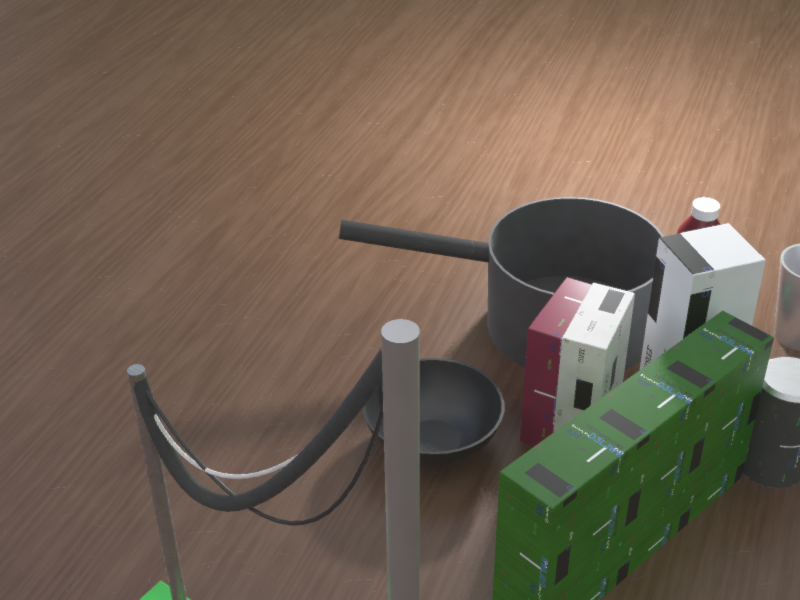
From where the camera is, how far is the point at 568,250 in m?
1.434

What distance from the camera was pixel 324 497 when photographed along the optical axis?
116.8 cm

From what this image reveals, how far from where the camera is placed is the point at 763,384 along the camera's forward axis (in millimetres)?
1116

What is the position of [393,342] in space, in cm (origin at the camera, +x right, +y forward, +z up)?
(-0.4, 64.4, -2.3)

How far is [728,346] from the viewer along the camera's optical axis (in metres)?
1.064

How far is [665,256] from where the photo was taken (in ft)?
3.669

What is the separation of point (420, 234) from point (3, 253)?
22.50 inches

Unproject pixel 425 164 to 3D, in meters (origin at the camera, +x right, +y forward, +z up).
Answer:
(0.036, 1.683, 0.194)

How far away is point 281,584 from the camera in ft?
3.549

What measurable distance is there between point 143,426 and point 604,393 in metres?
0.456

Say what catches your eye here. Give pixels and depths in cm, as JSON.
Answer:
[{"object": "can", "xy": [777, 428], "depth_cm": 112.2}, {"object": "box", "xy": [630, 468], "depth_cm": 97.9}]

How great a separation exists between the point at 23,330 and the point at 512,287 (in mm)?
579

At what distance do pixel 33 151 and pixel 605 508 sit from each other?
1099mm

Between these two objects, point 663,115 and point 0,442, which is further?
point 663,115

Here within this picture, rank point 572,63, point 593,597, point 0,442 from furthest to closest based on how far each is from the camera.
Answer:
point 572,63, point 0,442, point 593,597

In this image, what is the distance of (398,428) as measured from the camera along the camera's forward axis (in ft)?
2.239

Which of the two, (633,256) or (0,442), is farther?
(633,256)

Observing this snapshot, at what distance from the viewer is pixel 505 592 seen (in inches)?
39.97
